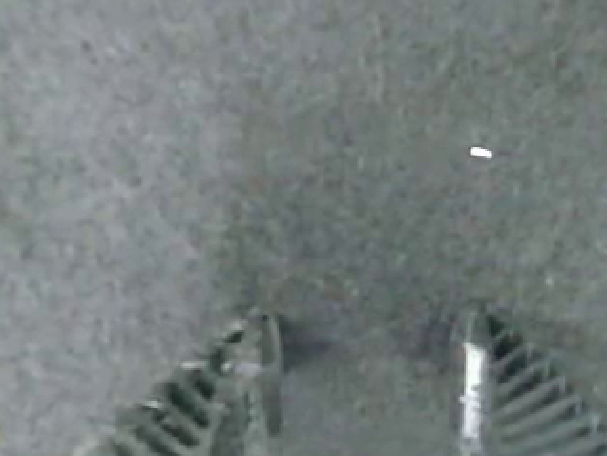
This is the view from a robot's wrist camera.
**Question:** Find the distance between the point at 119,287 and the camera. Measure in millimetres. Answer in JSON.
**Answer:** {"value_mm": 116}

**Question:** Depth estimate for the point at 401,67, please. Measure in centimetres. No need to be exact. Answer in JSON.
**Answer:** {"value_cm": 11}

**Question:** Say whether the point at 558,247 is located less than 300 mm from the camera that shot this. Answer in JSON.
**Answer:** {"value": true}

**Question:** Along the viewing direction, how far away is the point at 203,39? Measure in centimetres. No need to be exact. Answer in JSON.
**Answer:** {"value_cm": 11}

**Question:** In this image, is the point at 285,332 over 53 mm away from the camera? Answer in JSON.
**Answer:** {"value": true}

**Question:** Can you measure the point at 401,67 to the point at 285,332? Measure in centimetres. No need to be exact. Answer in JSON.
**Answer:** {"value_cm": 4}

